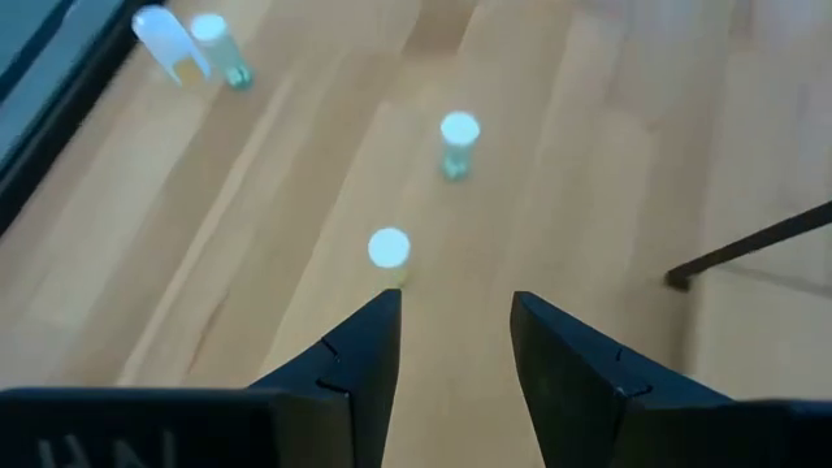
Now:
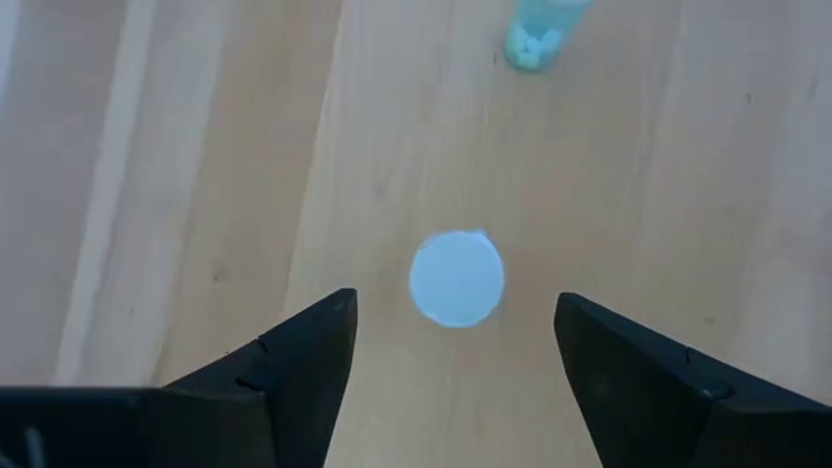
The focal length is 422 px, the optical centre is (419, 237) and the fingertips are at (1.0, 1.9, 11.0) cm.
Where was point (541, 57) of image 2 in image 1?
[457, 173]
